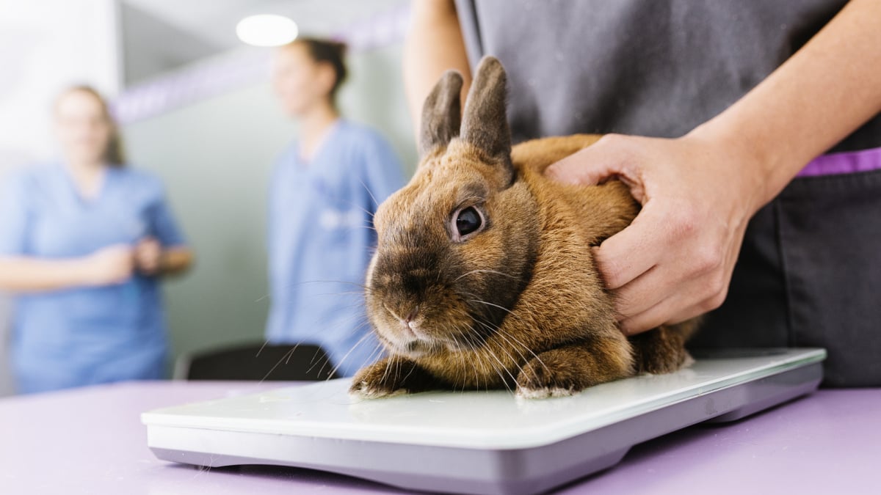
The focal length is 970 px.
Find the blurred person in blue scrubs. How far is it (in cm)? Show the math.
Pixel: (324, 210)
Endpoints: (318, 42), (338, 372)
Size in pixels = sqrt((338 - 318)**2 + (372 - 42)**2) = 331 px
Real size ~ 95.1 cm
Depth = focal length * real size / size in pixels = 970 * 95.1 / 331 = 278.7 cm
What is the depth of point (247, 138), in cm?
321.3
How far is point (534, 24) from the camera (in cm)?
137.7
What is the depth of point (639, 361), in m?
1.10
